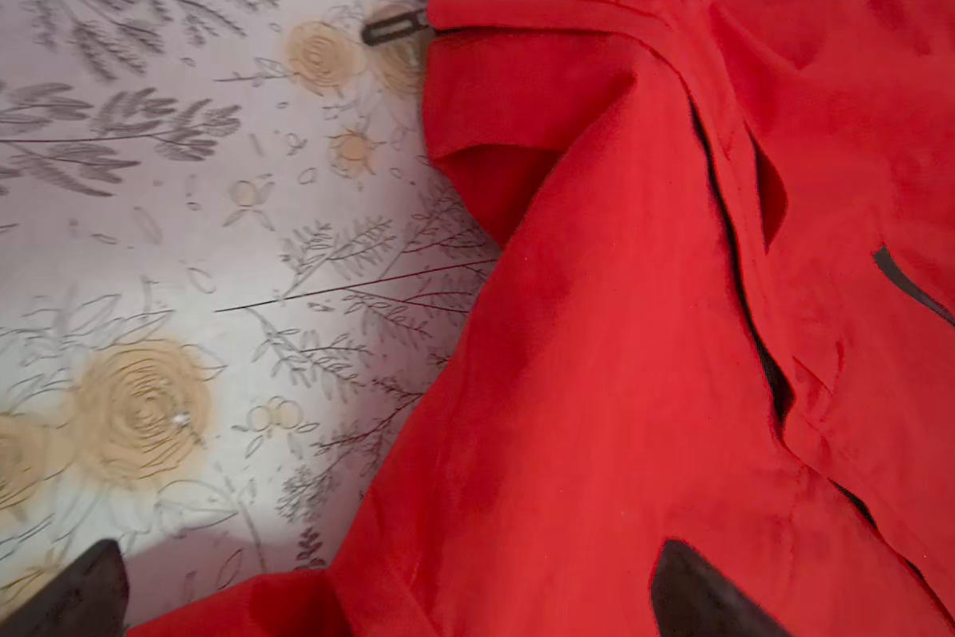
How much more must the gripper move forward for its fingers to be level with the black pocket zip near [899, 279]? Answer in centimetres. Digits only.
24.1
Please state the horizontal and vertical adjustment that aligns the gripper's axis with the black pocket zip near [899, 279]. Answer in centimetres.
right: 32.4 / down: 8.6
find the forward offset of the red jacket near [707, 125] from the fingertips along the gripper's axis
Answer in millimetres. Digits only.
140
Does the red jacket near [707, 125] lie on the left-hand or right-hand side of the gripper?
right
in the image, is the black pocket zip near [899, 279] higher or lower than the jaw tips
higher
